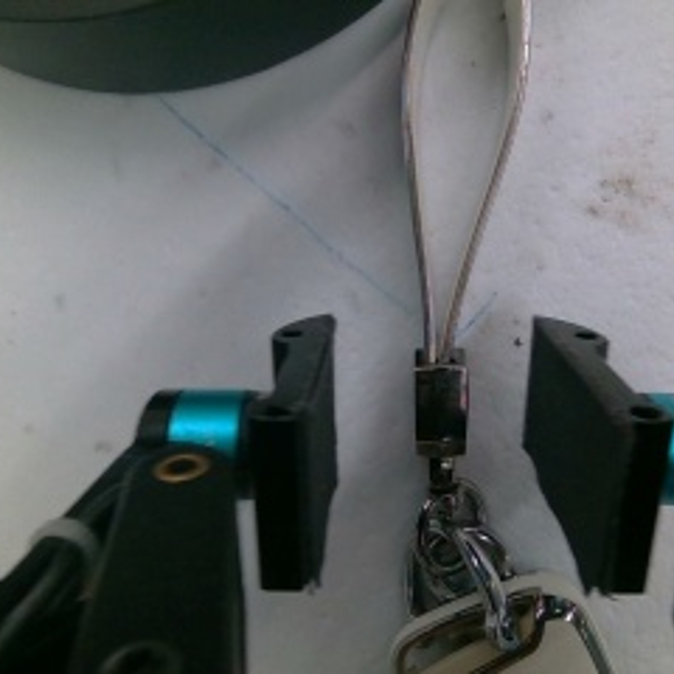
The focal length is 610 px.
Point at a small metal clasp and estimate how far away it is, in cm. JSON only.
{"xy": [439, 402], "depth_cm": 10.3}
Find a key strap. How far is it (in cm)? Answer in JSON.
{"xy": [459, 183], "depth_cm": 11.8}
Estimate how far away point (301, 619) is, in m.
0.120
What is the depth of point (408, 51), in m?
0.117
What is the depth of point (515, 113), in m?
0.115
